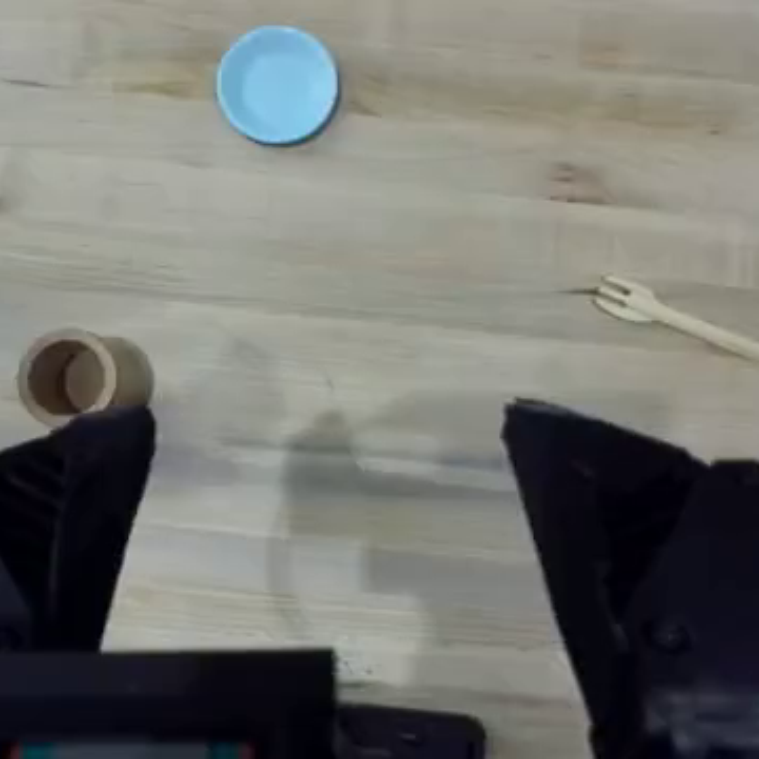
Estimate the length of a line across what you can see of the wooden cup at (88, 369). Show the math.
Actual size: about 7.6 cm
Endpoints: (17, 388), (143, 356)
Size in pixels = sqrt((143 - 17)^2 + (388 - 356)^2) = 130 px
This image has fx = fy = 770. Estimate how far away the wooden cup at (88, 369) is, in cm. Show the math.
Depth = focal length * actual size / size in pixels = 770 * 7.6 / 130 = 45.0 cm
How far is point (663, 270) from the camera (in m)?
0.504
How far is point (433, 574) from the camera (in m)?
0.491
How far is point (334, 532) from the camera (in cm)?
49.4
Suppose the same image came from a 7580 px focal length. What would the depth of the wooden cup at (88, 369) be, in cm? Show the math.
Depth = focal length * actual size / size in pixels = 7580 * 7.6 / 130 = 443.1 cm
